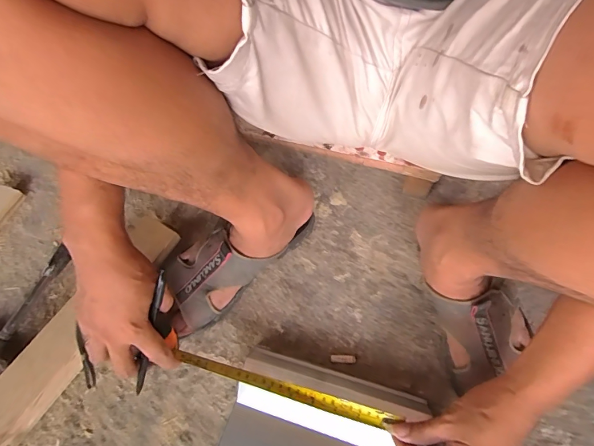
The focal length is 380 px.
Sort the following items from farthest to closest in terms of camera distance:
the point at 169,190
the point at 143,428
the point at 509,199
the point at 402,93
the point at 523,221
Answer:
the point at 143,428 > the point at 402,93 > the point at 169,190 > the point at 509,199 > the point at 523,221

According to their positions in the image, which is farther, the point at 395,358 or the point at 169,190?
the point at 395,358

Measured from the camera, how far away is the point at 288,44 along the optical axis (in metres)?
0.234

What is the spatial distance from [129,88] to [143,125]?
2.0 cm

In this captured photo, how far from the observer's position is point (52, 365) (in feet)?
1.499

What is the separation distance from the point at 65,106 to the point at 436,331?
472mm

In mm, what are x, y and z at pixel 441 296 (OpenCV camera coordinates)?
(166, 84, 439)

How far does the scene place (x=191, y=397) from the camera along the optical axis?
46.4 cm

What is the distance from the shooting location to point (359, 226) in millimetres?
563

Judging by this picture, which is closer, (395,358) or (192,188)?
(192,188)

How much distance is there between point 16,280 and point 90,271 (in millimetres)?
290

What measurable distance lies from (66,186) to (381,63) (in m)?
0.298

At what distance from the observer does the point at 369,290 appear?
52.0 centimetres

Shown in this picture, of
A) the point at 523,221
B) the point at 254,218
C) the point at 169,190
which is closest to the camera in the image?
the point at 523,221

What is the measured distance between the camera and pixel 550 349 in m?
0.331

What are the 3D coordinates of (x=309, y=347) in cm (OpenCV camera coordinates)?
(1.6, 16.2, 49.9)

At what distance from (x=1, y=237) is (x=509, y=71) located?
27.56 inches

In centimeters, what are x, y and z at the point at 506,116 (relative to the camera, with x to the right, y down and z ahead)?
(9.9, -5.0, 18.1)

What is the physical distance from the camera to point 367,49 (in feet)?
1.018

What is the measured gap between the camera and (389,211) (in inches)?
22.72

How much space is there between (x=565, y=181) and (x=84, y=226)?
1.193ft

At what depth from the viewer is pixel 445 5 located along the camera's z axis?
27.0cm

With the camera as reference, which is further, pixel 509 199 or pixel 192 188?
pixel 192 188
